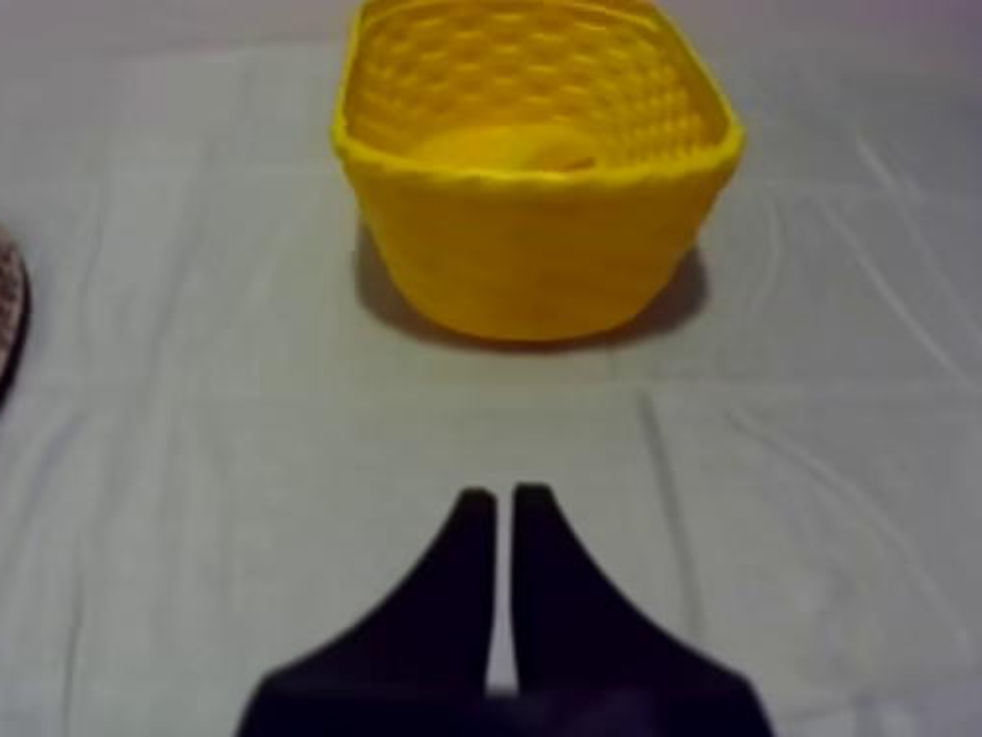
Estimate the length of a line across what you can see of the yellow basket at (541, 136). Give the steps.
True size ≈ 16.0 cm
Edges: (345, 170), (734, 170)
Size in the image = 734 - 345 = 389 px
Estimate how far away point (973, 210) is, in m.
0.514
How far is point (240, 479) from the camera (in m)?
0.297
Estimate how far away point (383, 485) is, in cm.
30.4
